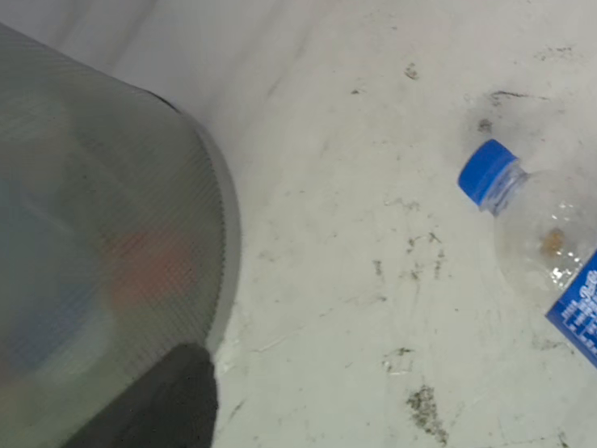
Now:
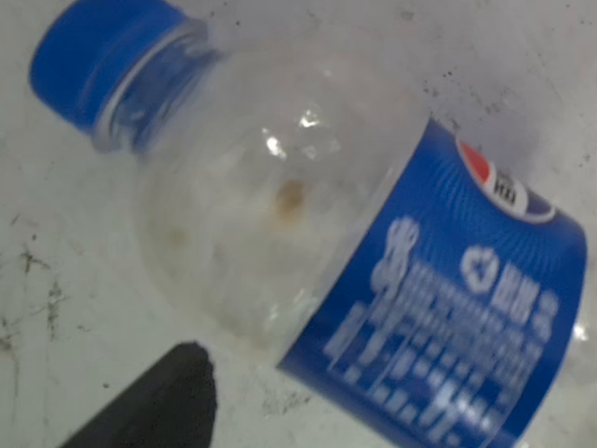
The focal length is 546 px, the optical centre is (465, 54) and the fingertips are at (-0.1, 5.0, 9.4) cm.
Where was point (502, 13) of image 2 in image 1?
out of view
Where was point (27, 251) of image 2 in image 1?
[432, 232]
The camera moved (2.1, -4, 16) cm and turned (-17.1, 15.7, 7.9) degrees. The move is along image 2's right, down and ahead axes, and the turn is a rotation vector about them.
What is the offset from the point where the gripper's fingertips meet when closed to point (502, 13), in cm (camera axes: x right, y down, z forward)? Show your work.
In image 1: out of view, so can't triangulate
Depth ≈ 15.6 cm
Right of the camera = (x - centre x) · depth / focal length = (502 - 465) · 15.6 / 546 = 1.1 cm
Down from the camera = (y - centre y) · depth / focal length = (13 - 54) · 15.6 / 546 = -1.2 cm
From the fingertips = (right, down, depth) - fingertips = (1.1, -1.2, 15.6) - (-0.1, 5.0, 9.4) = (1.2, -6.2, 6.2) cm
Between the fingers? no
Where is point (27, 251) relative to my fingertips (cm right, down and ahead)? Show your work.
In image 1: (432, 232)
Lens distortion: small
Corrected for the turn = (432, 232) rotated by (17.1, -15.7, -7.9) degrees = (295, 80)
Disparity in x = 295 - 27 = 268 px
Pixels from centre = 295 - 465 = -170 px
Depth = (focal length · move right - pixels from centre · move ahead) / disparity = (546 · 2.1 - (-170) · 16) / 268 = (1146.6 - (-2720)) / 268 = 3866.6 / 268 = 14.4 cm
Right of the camera ≈ -11.6 cm
Down from the camera ≈ 4.9 cm
From the fingertips = (right, down, depth) - fingertips = (-11.6, 4.9, 14.4) - (-0.1, 5.0, 9.4) = (-11.5, -0.1, 5.0) cm
Between the fingers? no
